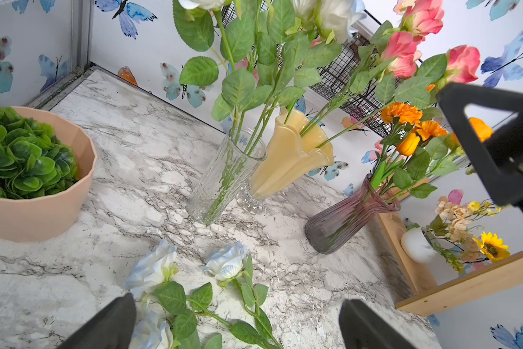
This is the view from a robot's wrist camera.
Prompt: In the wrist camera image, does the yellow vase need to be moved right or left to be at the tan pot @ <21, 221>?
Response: Left.

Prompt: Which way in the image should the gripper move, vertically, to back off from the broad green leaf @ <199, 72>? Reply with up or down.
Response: Down.

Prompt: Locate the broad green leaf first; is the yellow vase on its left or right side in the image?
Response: Right.

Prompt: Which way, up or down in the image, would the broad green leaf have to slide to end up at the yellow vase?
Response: Down.

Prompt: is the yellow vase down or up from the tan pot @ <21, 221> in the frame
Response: Up.

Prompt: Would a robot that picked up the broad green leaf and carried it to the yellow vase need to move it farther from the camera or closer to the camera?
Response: Farther.

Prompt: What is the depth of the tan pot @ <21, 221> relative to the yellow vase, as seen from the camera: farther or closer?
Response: Closer.

